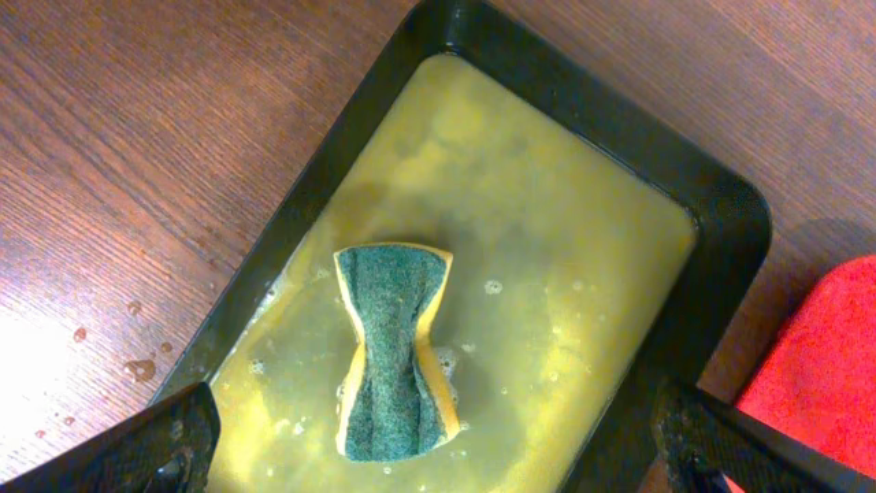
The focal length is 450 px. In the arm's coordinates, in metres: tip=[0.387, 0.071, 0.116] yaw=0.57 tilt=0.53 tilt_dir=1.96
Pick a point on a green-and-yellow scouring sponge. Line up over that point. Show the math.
Green-and-yellow scouring sponge: pixel (394, 348)
Spot straight below the gripper: (413, 342)
Gap right in the picture ≈ -0.007 m
Gap up in the picture ≈ -0.002 m
Picture right, in the arm's axes = (cos(yaw), sin(yaw)) = (cos(0.57), sin(0.57)) = (0.842, 0.540)
Picture up, in the arm's axes = (-sin(yaw), cos(yaw)) = (-0.540, 0.842)
Move = gap right × picture right + gap up × picture up = -0.007 × (0.842, 0.540) + (-0.002) × (-0.540, 0.842) = (-0.005, -0.005) m
New position = tip + move = (0.387, 0.071) + (-0.005, -0.005) = (0.382, 0.066) m
Length of the move = √((-0.005)² + (-0.005)²) = 0.007 m
Lined up before moving (within 0.02 m)? 0.007 < 0.02, so yes
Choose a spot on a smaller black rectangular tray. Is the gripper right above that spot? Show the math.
Smaller black rectangular tray: pixel (712, 206)
Spot straight below the gripper: (413, 342)
Gap right in the picture ≈ 0.150 m
Gap up in the picture ≈ 0.064 m
Picture right, in the arm's axes = (cos(yaw), sin(yaw)) = (cos(0.57), sin(0.57)) = (0.842, 0.540)
Picture up, in the arm's axes = (-sin(yaw), cos(yaw)) = (-0.540, 0.842)
Move = gap right × picture right + gap up × picture up = 0.150 × (0.842, 0.540) + 0.064 × (-0.540, 0.842) = (0.092, 0.135) m
New position = tip + move = (0.387, 0.071) + (0.092, 0.135) = (0.479, 0.206) m
Length of the move = √(0.092² + 0.135²) = 0.163 m
Lined up (within 0.02 m)? 0.163 ≥ 0.02, so no
